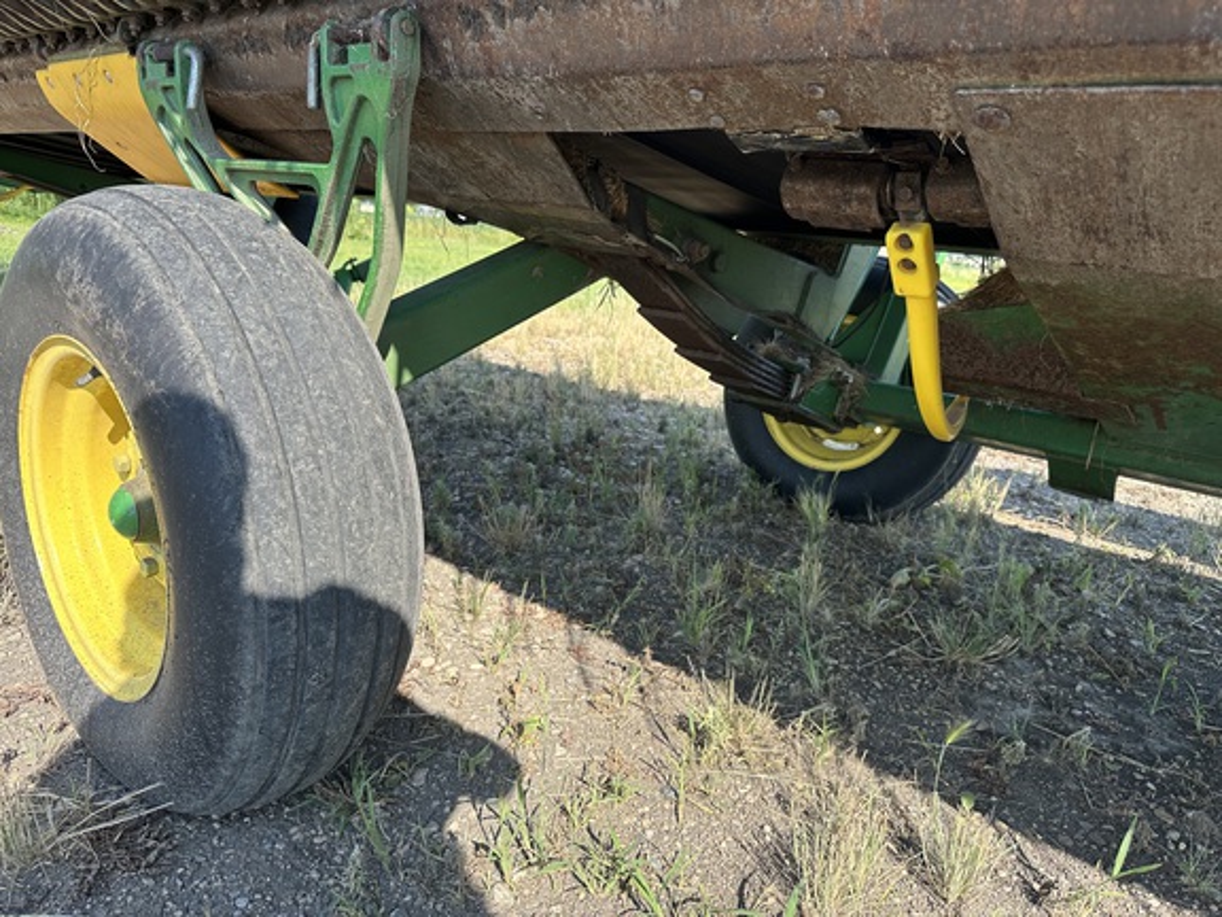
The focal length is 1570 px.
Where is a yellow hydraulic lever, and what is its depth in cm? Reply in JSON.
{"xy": [923, 325], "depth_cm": 217.2}
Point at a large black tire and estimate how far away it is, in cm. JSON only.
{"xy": [849, 485], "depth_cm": 367.0}
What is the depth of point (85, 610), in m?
2.577
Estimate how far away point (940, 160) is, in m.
2.132
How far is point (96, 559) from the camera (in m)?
2.634
